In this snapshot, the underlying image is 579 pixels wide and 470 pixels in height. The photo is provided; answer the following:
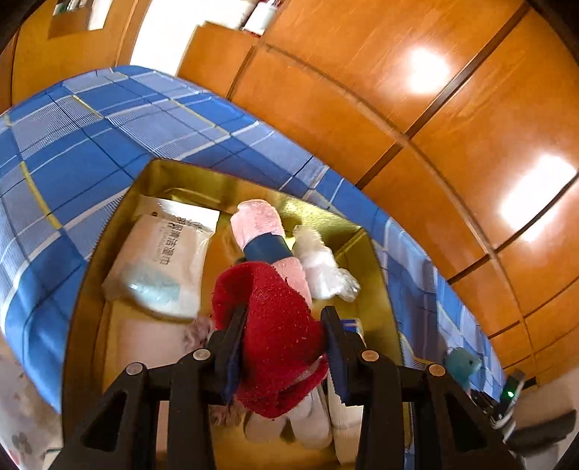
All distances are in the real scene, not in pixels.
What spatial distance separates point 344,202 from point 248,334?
0.36m

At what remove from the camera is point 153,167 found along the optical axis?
0.627 ft

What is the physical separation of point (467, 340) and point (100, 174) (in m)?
0.80

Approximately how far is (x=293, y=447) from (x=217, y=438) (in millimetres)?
67

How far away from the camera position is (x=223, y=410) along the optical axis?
121 mm

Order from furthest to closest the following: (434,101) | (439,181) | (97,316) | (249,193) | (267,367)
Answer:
1. (439,181)
2. (434,101)
3. (249,193)
4. (97,316)
5. (267,367)

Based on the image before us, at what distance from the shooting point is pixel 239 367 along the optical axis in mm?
79

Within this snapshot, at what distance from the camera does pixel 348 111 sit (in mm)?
419

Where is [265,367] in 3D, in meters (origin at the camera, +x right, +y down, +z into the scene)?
(-0.009, 0.052, 0.079)

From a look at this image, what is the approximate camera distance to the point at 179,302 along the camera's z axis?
0.487ft

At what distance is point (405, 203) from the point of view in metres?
0.48

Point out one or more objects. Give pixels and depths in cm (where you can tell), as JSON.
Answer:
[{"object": "open gold-lined box", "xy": [376, 266], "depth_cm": 26.2}, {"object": "crumpled clear plastic wrap", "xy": [324, 266]}, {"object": "bed", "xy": [63, 147]}, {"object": "dark blue band", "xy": [268, 249]}]

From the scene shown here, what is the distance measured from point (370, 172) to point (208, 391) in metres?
0.50

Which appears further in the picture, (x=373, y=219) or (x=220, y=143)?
(x=373, y=219)

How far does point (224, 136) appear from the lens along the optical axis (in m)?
0.36

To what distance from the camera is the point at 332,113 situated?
43.3 cm

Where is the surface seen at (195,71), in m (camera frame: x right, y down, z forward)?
(-0.258, -0.465, 0.484)
